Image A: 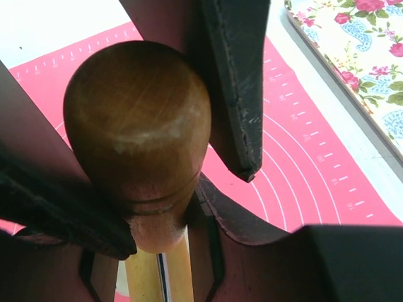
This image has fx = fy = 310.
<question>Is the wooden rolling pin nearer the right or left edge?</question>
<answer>Left.</answer>
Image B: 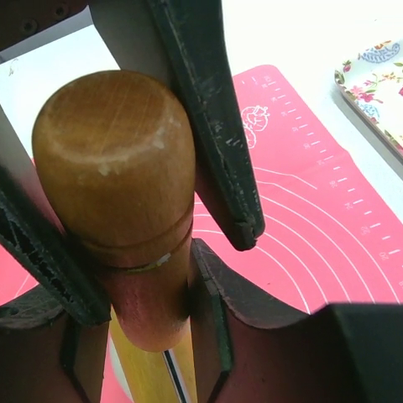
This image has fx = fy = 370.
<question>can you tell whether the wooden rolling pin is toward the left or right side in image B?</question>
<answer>Left.</answer>
